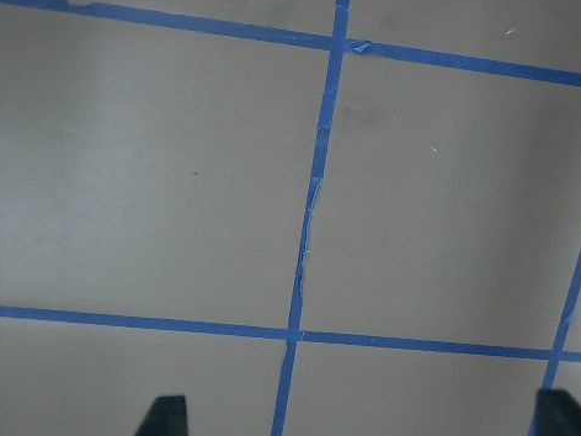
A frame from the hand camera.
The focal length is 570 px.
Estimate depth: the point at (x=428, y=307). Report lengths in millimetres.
It's roughly 482 millimetres from the lens.
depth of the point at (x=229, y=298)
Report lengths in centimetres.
It's roughly 46.9 centimetres from the lens.
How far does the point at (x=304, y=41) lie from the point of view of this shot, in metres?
Looks like 0.411 metres.
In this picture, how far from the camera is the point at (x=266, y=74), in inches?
Close to 16.4 inches.
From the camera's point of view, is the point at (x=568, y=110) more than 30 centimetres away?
Yes
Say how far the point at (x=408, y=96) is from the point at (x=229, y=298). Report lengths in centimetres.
About 21.4 centimetres, straight-line.
